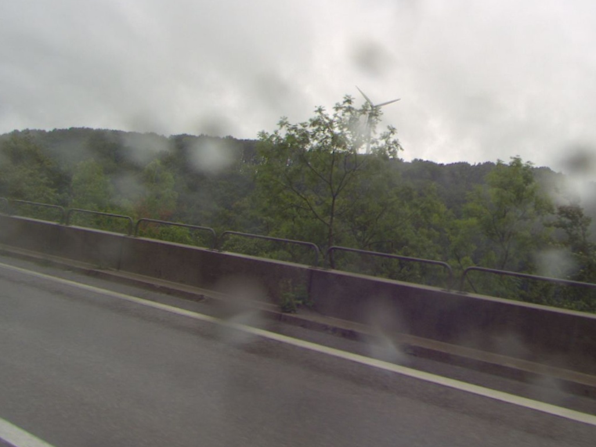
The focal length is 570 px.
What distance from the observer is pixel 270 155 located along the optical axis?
15.7 m

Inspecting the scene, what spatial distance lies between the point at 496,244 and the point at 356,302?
9.56 metres

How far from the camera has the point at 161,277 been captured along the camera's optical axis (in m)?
11.8

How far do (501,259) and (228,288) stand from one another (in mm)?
10129

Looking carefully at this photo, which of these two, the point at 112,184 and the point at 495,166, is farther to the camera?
the point at 112,184

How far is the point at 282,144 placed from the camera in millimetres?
15804

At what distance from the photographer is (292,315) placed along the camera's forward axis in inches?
356

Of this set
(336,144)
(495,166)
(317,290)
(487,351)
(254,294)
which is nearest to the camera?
(487,351)

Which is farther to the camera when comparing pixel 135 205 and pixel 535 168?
pixel 135 205

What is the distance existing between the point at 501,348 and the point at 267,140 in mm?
10502

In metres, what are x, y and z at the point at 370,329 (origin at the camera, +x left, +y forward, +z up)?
(-1.10, 8.57, -1.54)

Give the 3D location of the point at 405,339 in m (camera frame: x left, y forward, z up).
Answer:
(-1.54, 8.02, -1.59)

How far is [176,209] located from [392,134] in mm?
17973

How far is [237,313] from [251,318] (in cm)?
51

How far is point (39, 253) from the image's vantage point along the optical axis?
14.5m

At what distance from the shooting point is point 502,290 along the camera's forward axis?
52.8 ft

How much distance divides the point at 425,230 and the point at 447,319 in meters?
12.1

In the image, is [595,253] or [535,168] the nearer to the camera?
[595,253]

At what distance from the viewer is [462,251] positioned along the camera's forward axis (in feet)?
59.1

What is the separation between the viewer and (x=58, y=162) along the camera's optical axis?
1356 inches

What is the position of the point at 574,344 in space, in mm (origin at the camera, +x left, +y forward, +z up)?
(-3506, 6820, -1482)

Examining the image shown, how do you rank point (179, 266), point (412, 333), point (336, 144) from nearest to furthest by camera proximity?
point (412, 333) < point (179, 266) < point (336, 144)

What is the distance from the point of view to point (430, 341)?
807 centimetres
